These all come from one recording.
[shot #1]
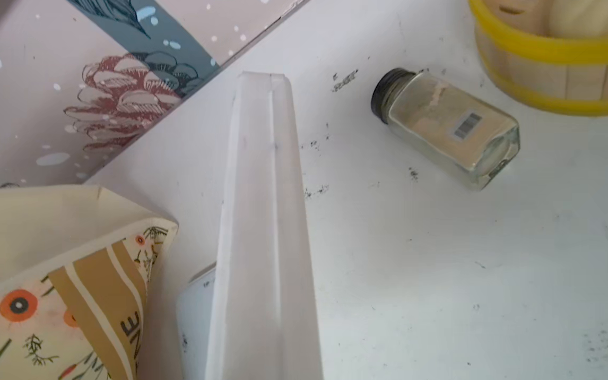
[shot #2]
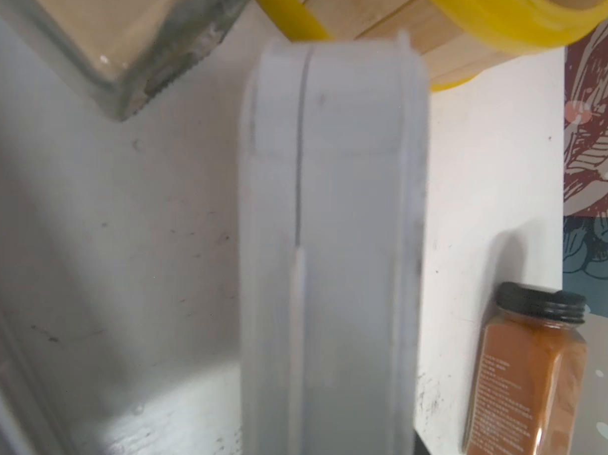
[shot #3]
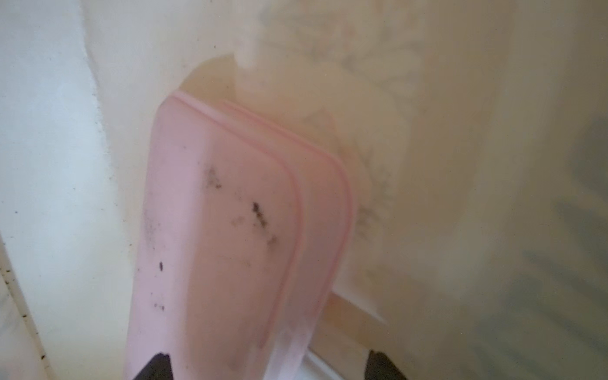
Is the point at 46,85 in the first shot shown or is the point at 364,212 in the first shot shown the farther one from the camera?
the point at 46,85 in the first shot shown
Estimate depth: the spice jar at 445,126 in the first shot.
27.0 cm
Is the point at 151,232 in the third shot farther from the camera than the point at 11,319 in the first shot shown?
no
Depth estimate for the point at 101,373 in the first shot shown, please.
27.4 cm
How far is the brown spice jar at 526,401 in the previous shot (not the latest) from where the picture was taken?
16.5 cm
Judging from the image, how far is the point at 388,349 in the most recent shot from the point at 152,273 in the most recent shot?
9.7 cm
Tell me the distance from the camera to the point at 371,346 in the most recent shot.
10.2 cm
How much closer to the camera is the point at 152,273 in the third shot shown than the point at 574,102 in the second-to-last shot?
16.1 cm
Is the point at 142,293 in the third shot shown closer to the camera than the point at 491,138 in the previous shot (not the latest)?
yes
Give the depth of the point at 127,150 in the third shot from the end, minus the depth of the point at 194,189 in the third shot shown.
48.5 cm
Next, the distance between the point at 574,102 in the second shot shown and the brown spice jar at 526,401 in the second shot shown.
25.0 cm
